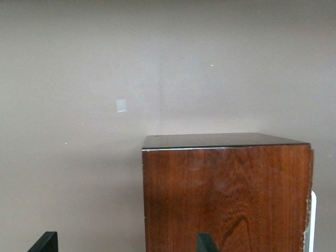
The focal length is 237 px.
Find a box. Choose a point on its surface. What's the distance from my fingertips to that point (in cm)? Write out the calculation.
Where the fingertips would meet: at (127, 238), depth ≈ 16.4 cm
Box: at (227, 201), depth ≈ 36.9 cm
Ahead = object depth − fingertip depth = 36.9 − 16.4 = 20.5 cm
Right of the fingertips ≈ 14.2 cm
Down from the fingertips ≈ 2.0 cm
Straight-line distance = √(ahead² + right² + down²) = √(20.5² + 14.2² + 2.0²) = 25.0 cm
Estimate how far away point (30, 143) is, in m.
0.586
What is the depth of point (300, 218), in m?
0.368
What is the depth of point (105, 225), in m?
0.609
